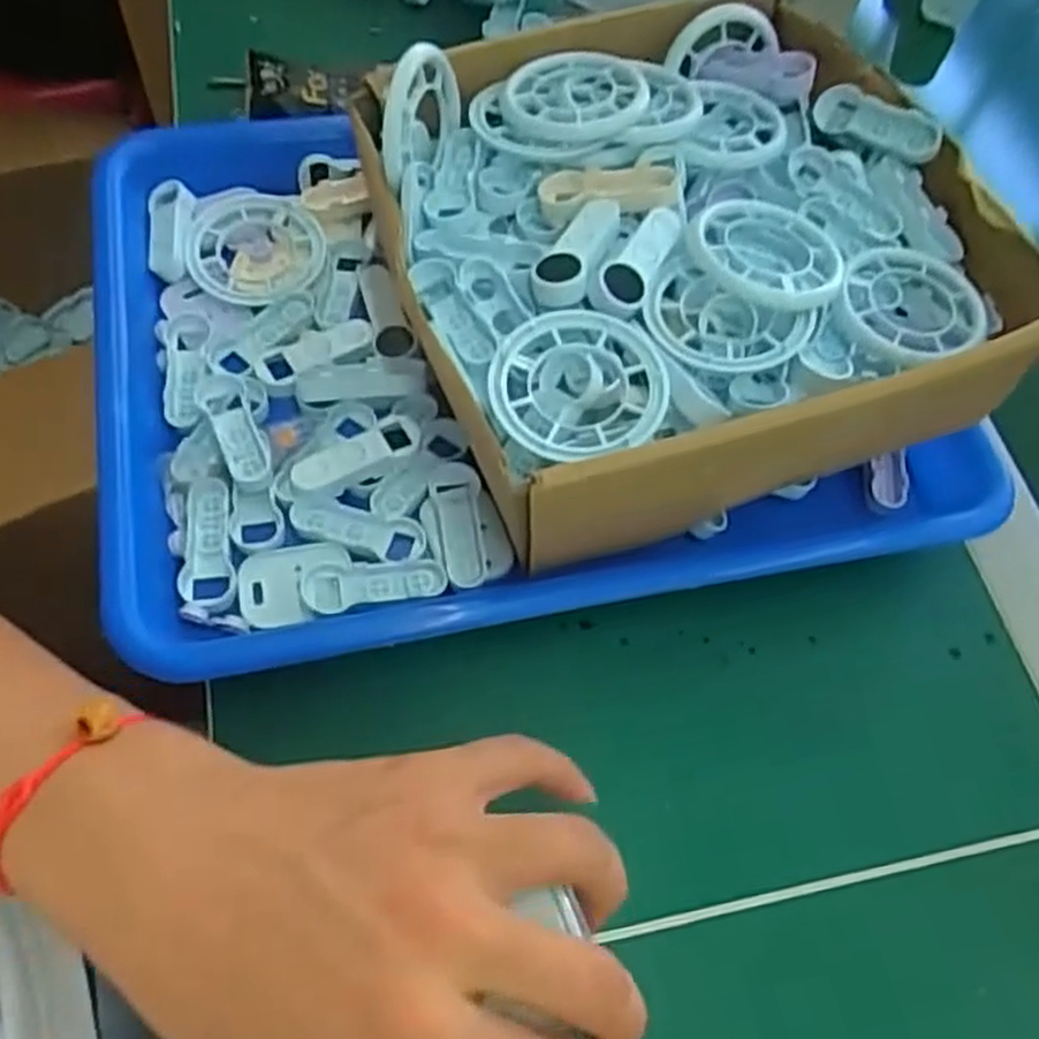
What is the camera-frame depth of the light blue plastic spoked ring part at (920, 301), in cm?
31.4
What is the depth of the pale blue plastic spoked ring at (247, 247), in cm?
37.9
